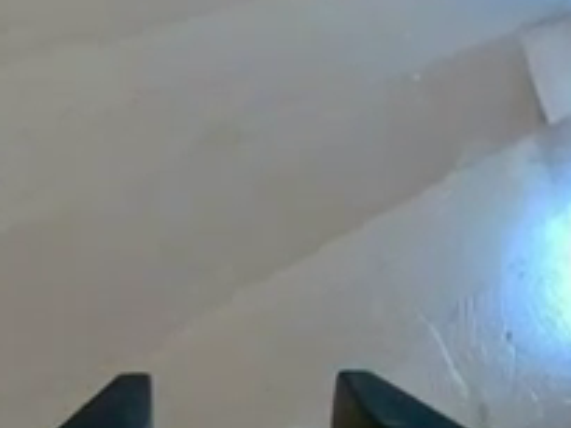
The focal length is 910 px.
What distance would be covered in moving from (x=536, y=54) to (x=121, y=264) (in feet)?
0.871

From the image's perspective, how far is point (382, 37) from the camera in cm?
38.2

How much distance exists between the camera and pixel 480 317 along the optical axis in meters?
0.393

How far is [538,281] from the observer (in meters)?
0.427

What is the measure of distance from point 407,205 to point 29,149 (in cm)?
16.7

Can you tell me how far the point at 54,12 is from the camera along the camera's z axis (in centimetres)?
27.5

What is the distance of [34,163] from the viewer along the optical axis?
26.1 cm

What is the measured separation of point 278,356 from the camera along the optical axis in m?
0.312

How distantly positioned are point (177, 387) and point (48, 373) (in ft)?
0.151

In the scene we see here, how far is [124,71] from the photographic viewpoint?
0.289 metres

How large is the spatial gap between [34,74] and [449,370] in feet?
0.670

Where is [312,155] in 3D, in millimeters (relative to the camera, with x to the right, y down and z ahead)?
(8, -21, 342)

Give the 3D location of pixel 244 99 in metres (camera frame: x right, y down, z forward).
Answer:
(-0.015, -0.040, 0.323)

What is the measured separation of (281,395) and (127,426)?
0.747 ft

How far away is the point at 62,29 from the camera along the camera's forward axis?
0.905ft

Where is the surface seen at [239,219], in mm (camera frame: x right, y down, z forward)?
(-17, 2, 311)

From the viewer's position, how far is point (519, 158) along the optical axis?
43.4 cm
